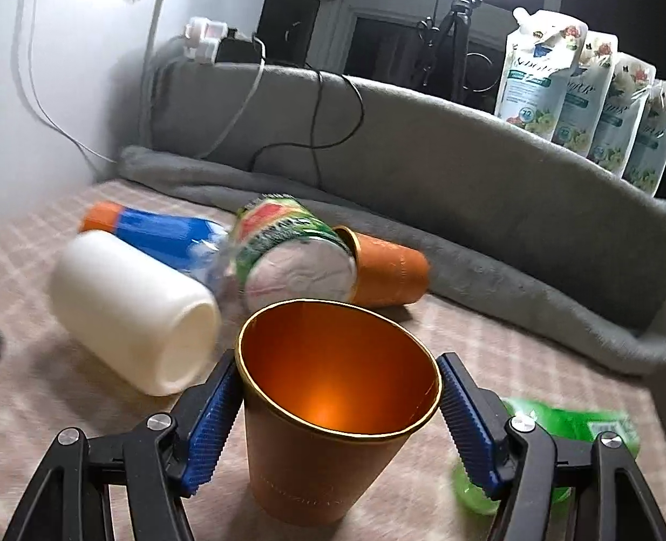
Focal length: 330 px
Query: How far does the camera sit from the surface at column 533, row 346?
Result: 28.2 centimeters
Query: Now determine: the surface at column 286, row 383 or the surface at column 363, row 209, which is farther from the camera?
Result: the surface at column 363, row 209
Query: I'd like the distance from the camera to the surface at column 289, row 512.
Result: 11.1 centimeters
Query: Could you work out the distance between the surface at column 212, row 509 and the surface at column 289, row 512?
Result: 3.8 centimeters
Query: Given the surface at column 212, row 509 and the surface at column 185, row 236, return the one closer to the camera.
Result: the surface at column 212, row 509
